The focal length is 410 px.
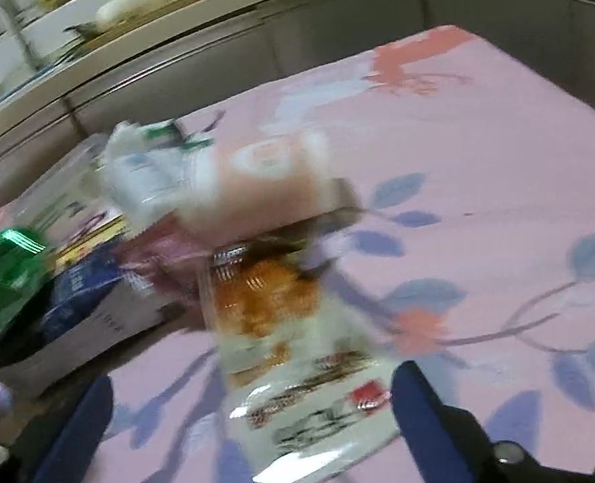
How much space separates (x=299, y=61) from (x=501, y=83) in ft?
1.638

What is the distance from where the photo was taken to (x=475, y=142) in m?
0.284

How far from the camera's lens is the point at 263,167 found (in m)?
0.236

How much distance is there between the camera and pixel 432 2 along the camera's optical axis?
2.458 feet

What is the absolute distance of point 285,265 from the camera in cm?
21.0

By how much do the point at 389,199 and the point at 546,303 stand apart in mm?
122

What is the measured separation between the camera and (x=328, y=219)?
0.267 meters

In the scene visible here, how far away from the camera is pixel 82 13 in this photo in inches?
36.11

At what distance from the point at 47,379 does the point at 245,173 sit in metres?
0.178

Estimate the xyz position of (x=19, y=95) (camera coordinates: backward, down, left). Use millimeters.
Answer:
(-575, -272, 483)

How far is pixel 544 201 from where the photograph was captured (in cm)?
22.2

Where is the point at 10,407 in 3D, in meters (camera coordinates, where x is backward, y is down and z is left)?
(-0.221, 0.117, 0.201)

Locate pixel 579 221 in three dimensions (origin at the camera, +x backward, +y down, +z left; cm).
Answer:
(-20.3, -1.4, -16.9)

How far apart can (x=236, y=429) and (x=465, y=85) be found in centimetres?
35.3

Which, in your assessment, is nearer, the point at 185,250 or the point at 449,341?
the point at 449,341

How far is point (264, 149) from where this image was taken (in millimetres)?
241

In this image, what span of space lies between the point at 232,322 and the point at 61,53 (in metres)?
1.089

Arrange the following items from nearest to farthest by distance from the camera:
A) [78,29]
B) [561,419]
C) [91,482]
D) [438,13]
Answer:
[561,419] < [91,482] < [438,13] < [78,29]

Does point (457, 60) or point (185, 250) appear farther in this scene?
point (457, 60)

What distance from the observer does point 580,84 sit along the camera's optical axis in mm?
515

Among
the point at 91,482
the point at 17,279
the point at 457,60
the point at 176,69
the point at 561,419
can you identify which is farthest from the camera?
the point at 176,69

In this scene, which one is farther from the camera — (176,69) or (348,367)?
(176,69)

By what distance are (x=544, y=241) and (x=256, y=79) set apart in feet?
2.148
